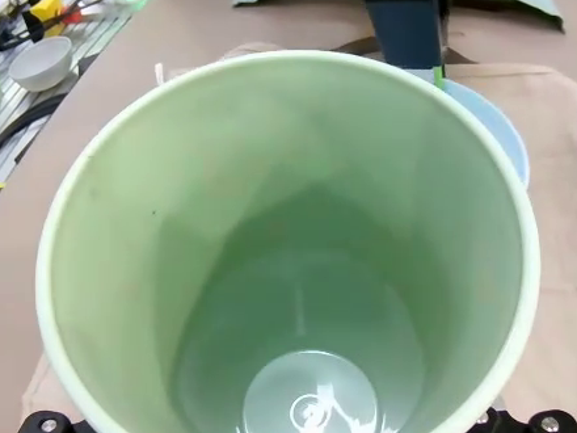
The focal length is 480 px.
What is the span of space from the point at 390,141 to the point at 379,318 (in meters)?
0.063

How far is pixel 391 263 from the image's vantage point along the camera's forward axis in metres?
0.135

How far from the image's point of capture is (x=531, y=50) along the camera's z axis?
0.383m

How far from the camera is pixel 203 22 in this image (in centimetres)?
45.6

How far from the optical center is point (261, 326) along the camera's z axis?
0.158 metres

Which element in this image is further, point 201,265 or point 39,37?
point 39,37

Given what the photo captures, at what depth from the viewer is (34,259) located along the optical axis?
29.0cm

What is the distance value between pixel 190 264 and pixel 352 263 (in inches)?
1.90

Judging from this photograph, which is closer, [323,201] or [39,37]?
[323,201]

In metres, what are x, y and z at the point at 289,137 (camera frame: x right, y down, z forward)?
(0.000, -0.020, 0.118)

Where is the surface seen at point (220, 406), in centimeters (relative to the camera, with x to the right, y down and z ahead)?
(-2.3, 6.4, 15.1)

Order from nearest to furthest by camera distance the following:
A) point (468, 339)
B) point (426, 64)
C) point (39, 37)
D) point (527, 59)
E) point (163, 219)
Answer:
point (468, 339)
point (163, 219)
point (426, 64)
point (527, 59)
point (39, 37)

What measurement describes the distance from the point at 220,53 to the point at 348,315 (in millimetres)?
330

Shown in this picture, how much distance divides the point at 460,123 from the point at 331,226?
0.054 meters

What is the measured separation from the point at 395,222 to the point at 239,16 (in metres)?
0.400

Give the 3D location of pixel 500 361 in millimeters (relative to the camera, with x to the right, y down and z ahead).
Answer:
(32, 22, 65)

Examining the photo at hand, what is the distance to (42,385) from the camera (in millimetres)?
233

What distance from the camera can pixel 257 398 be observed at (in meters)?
0.162

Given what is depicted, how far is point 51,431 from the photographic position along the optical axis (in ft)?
0.278

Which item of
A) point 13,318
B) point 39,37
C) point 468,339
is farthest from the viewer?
point 39,37

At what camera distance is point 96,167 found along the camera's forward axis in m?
0.094

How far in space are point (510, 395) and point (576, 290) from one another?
0.246 ft

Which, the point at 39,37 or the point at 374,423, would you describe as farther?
the point at 39,37
